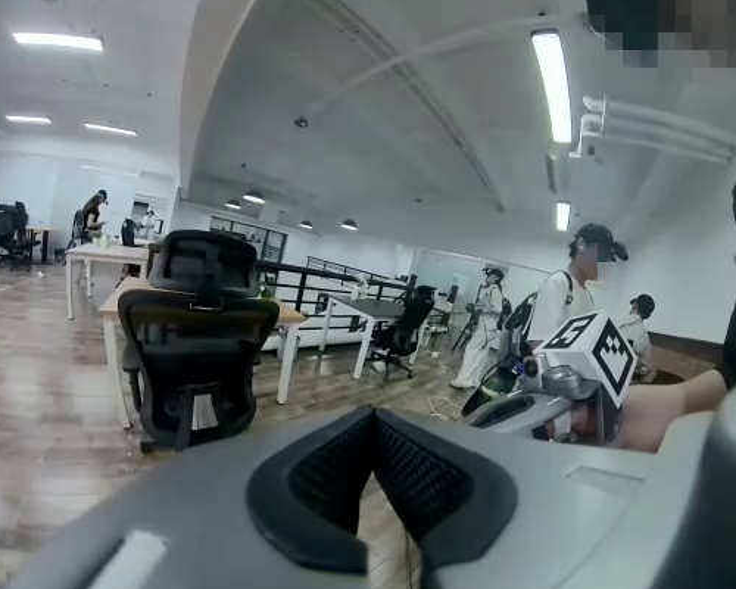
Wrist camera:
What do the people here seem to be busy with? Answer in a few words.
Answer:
Testing or demonstrating hand-held grippers
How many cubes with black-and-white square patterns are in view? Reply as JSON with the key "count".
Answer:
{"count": 1}
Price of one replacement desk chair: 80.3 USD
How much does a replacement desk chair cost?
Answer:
A replacement desk chair costs 80.3 USD.
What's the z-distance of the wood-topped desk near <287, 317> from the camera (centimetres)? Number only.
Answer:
147
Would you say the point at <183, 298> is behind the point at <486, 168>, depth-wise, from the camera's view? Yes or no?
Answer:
no
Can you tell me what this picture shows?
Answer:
It is a wide-angle view past dark gripper jaws into a bright room with a wood-look floor, desks, black chairs and several people, some of them wearing caps or headgear.
